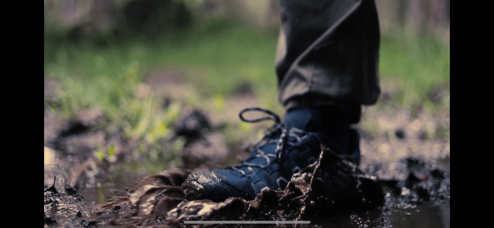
The actual length of the blue hiking boot at (275,156) is close to 0.290 metres.
The z-distance from the camera to the blue hiking boot at (275,156) is 0.633 metres.
